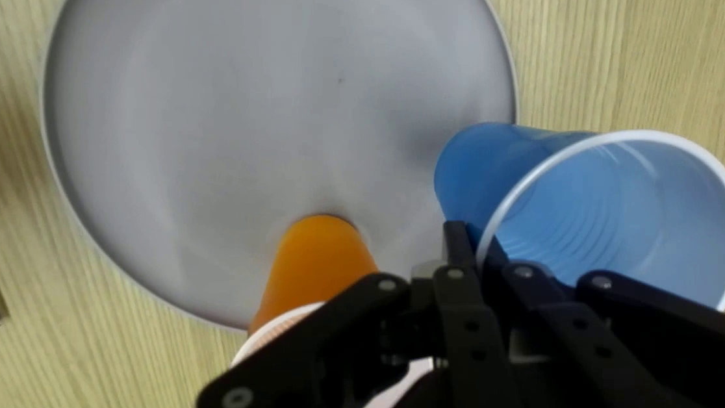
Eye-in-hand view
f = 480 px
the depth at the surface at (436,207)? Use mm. About 317 millimeters.
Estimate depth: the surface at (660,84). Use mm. About 309 millimeters.
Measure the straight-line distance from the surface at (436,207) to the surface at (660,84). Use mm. About 168 millimeters.
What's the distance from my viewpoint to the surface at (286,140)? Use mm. About 289 millimeters.
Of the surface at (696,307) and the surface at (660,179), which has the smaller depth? The surface at (696,307).
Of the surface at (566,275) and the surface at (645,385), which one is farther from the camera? The surface at (566,275).
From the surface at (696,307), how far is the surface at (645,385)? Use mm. About 43 millimeters.
